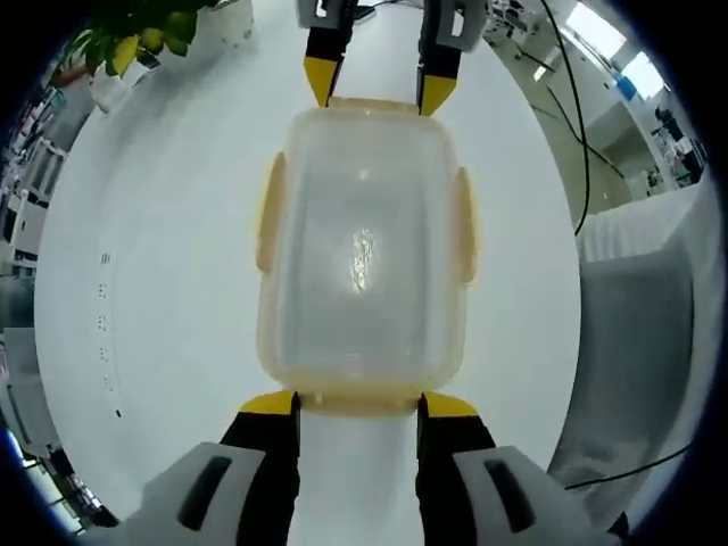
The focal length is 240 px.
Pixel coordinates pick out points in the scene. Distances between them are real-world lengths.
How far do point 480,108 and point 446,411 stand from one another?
1.067 ft

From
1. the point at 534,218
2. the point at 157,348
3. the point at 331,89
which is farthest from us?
the point at 534,218

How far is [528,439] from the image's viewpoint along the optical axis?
17.6 centimetres

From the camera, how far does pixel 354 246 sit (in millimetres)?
156

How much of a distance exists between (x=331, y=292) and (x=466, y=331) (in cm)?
12.0

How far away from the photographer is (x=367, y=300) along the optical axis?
0.151 m

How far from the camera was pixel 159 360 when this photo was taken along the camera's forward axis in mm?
172

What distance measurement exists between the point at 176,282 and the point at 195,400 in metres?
0.115

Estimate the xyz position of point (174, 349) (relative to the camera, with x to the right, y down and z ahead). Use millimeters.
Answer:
(-178, 65, 174)

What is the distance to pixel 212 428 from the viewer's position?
16.7cm

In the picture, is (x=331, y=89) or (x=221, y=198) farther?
(x=221, y=198)

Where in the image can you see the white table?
(135,286)

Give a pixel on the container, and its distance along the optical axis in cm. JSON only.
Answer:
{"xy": [362, 249], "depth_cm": 15.5}

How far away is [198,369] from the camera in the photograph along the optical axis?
0.570 feet

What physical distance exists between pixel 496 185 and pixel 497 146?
0.199 ft

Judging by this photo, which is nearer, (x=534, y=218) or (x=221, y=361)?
(x=221, y=361)

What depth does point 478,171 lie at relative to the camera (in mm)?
205

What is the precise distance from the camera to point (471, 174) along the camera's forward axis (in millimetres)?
204

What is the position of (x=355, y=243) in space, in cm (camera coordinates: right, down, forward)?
(-0.3, -2.5, 15.6)
